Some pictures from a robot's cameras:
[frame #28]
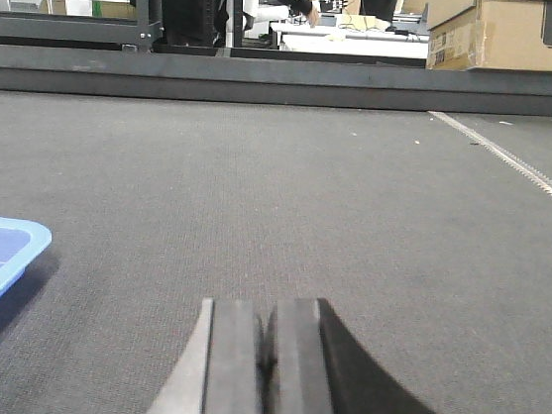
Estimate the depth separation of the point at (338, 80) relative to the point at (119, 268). 0.653 m
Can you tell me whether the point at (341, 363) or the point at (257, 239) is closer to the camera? the point at (341, 363)
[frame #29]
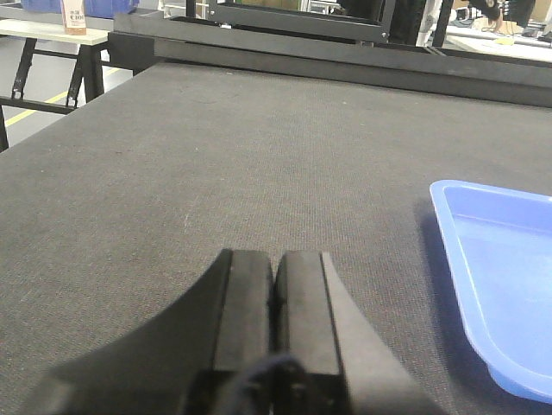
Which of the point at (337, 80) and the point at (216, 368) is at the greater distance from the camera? the point at (337, 80)
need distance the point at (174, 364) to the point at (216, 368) 0.007 m
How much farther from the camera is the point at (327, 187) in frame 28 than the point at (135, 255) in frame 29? 0.263 m
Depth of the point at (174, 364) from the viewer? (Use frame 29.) 0.065 m
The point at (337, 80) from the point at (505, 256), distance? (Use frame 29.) 0.622 m
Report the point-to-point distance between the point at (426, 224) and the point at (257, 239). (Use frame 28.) 0.183 m
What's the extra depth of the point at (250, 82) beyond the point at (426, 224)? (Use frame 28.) 0.519 m
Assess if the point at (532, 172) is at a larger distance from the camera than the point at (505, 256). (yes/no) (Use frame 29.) yes
